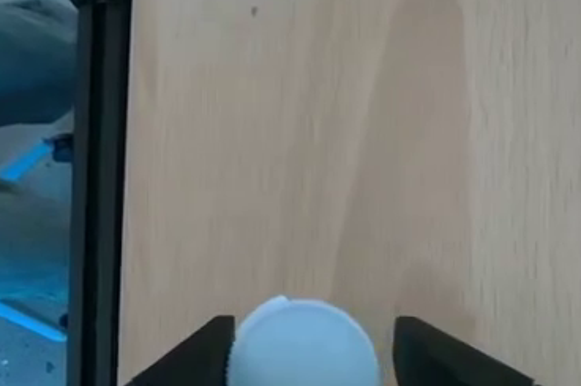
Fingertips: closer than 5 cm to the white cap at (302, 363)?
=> Yep
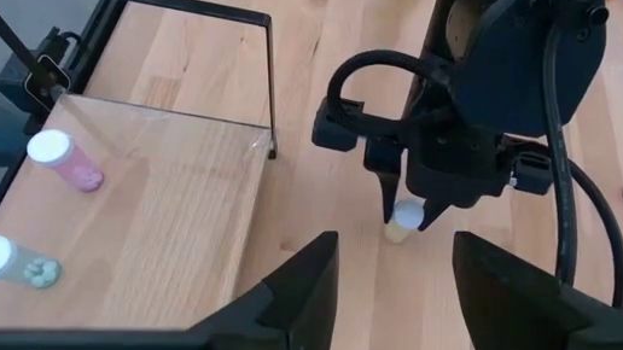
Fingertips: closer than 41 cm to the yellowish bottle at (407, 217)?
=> Yep
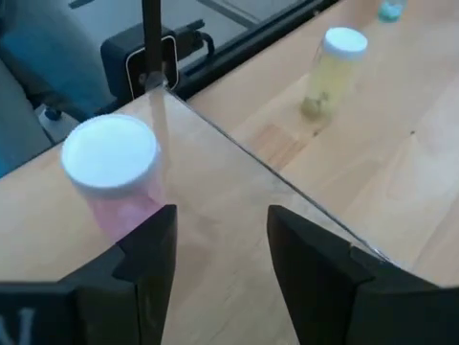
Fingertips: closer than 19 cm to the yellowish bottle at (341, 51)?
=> Yep
